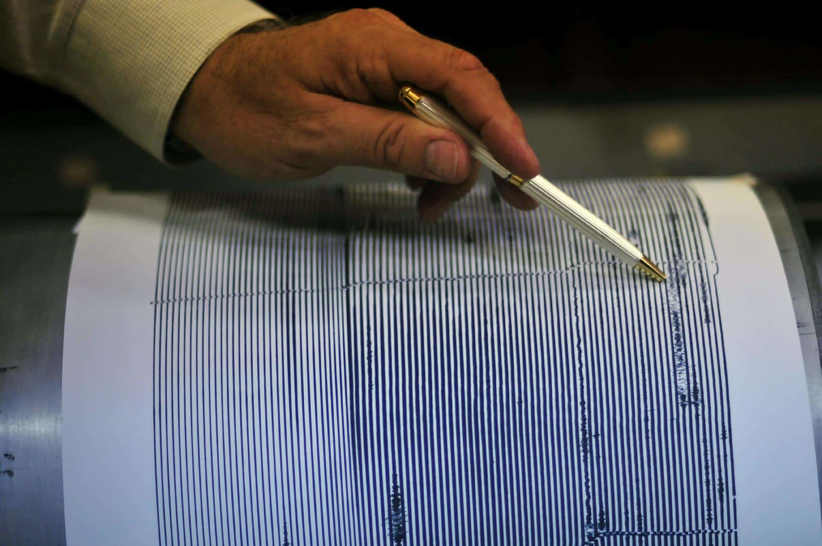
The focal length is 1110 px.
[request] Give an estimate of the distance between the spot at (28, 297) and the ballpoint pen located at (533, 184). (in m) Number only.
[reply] 0.210
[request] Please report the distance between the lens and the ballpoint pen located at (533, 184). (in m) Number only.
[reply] 0.452
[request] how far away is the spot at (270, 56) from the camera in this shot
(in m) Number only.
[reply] 0.469
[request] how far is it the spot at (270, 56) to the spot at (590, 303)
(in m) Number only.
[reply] 0.169
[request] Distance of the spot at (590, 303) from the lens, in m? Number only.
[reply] 0.445
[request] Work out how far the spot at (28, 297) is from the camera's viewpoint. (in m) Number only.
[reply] 0.448
